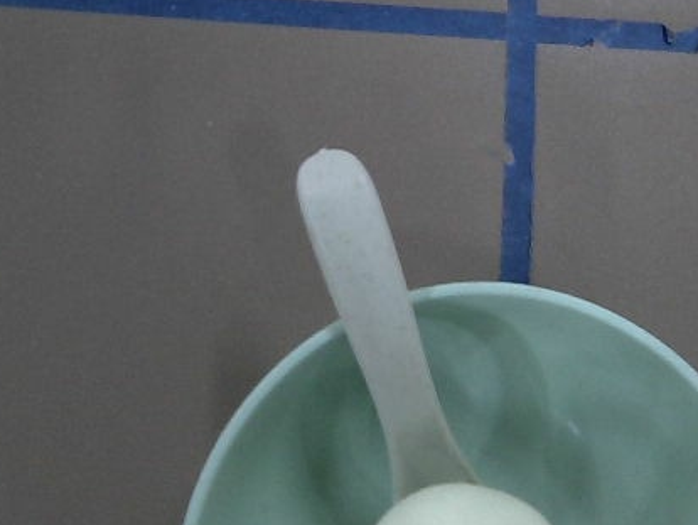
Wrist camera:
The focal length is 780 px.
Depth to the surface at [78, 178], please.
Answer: It's 24 centimeters away.
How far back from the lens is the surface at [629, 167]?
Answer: 24 centimeters or so.
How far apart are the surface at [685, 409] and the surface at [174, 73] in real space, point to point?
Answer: The distance is about 18 centimeters.
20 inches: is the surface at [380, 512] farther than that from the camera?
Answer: nope
